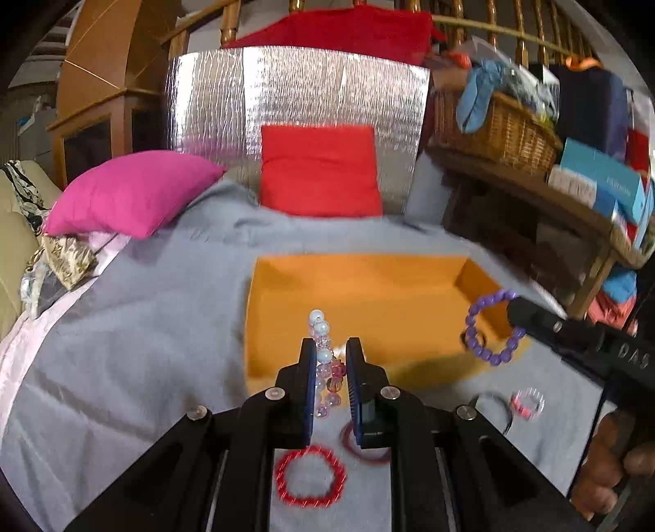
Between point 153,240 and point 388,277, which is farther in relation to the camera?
point 153,240

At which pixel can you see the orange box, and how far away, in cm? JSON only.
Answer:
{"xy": [369, 303], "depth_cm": 36.8}

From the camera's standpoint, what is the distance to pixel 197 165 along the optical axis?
0.499m

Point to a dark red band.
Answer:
(364, 448)

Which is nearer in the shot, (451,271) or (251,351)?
(251,351)

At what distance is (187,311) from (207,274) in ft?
0.308

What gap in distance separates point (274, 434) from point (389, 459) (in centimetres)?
17.2

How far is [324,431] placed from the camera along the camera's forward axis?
20.5 centimetres

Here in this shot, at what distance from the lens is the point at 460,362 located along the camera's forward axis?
0.224 m

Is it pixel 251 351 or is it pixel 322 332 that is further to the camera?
pixel 251 351

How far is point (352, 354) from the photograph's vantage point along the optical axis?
0.107 metres

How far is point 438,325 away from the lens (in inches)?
13.19

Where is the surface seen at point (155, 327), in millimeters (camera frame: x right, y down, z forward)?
(-236, 63, 283)

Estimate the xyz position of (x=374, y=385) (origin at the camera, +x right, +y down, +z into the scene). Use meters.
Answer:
(0.017, 0.039, 0.087)

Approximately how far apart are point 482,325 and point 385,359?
18.8 cm

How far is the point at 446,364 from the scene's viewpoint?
21.7 cm

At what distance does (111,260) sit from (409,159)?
103.8cm

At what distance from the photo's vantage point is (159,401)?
0.655 feet

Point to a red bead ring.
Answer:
[309, 477]

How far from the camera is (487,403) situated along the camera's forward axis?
225 mm

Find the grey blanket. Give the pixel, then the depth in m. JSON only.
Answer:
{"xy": [143, 327], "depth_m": 0.277}
